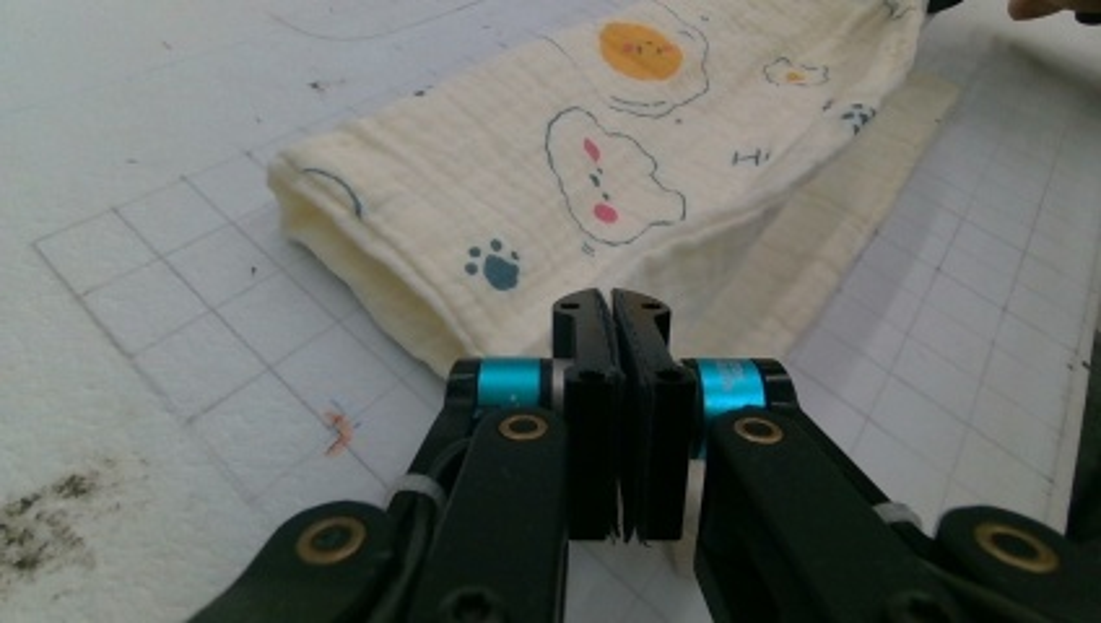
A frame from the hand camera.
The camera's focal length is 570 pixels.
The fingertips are 3 centimeters off the work surface.
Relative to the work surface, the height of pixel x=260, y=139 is 0 centimeters.
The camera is 12 centimeters above the work surface.
